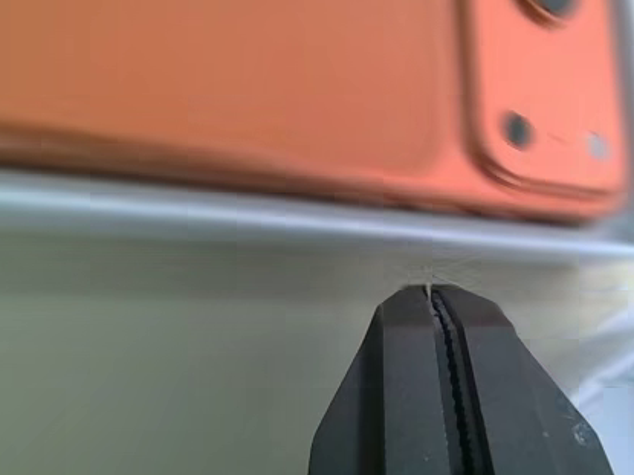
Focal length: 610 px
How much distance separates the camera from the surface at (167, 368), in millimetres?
Its depth is about 100 millimetres.
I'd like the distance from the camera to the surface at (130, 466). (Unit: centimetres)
Estimated at 9.7 centimetres.
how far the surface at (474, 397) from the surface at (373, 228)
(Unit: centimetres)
My estimate is 5.0 centimetres.
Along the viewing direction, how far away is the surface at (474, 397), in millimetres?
Roughly 65 millimetres from the viewpoint.
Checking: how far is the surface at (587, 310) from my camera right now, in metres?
The surface at (587, 310) sits about 0.148 metres away.
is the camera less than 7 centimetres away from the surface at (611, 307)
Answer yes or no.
No.
